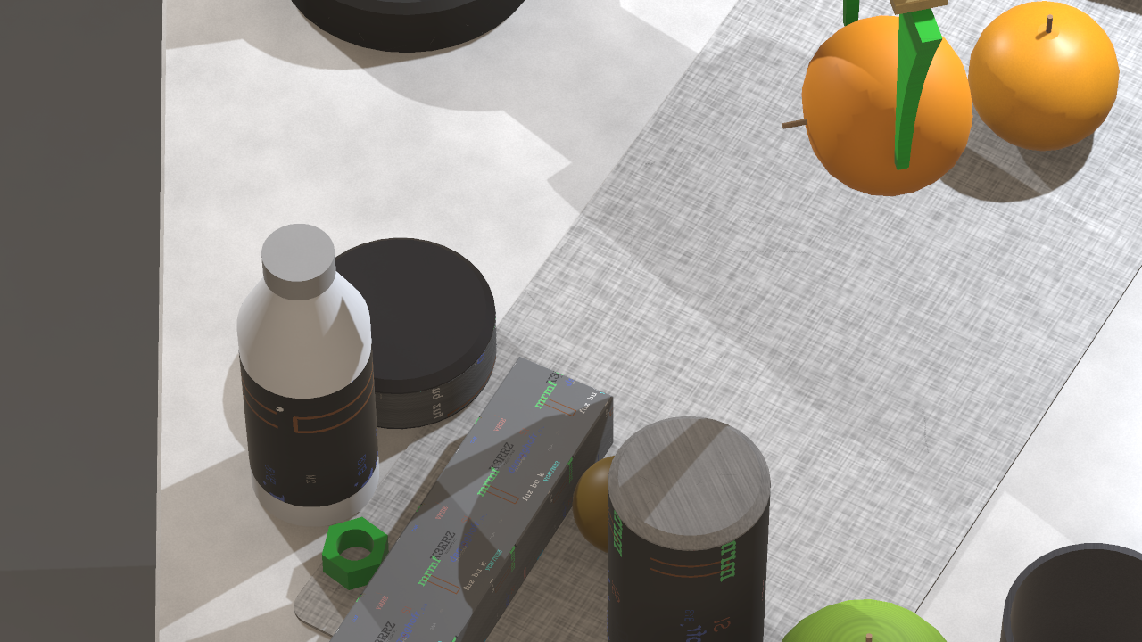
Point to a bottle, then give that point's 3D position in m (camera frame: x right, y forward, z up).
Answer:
(308,383), at (-0.109, 2.098, -0.026)

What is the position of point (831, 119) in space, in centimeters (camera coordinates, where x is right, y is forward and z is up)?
(10.7, 207.2, 8.3)

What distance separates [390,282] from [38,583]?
1.056 m

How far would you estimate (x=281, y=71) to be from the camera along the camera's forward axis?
7.666ft

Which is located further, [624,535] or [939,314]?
[939,314]

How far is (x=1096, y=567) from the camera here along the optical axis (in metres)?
2.075

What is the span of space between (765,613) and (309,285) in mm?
251

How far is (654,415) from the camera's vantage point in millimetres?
2217

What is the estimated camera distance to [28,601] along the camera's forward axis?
3.216m

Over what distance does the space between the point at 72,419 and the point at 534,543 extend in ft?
3.891

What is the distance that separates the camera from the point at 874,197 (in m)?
2.289

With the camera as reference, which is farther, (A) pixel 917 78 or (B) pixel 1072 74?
(B) pixel 1072 74

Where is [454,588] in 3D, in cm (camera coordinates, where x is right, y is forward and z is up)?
(-4.9, 211.9, -11.2)

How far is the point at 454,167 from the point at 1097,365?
30.7 cm

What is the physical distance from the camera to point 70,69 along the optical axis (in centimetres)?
347.8

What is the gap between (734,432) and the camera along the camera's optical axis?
81.13 inches

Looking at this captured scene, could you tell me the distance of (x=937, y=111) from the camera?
6.779 feet

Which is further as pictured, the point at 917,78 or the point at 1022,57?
the point at 1022,57
